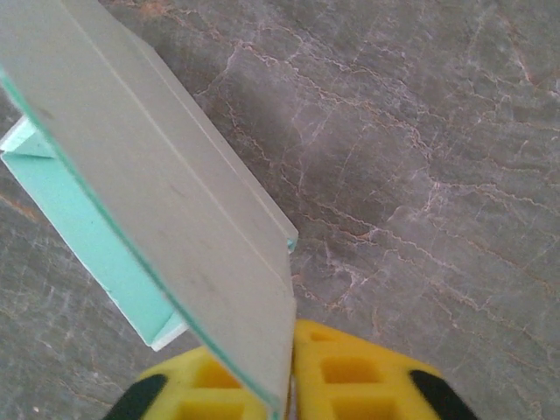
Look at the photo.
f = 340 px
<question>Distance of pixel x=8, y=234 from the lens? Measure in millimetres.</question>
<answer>252 millimetres</answer>
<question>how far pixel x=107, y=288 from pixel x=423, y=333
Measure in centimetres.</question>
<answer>19.5 centimetres</answer>
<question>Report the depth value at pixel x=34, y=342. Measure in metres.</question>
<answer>0.259 metres</answer>
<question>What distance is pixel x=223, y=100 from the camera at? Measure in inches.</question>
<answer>8.4 inches</answer>
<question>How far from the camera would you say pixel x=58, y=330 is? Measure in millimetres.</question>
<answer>254 millimetres</answer>
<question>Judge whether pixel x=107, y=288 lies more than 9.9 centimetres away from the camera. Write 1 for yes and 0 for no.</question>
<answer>1</answer>
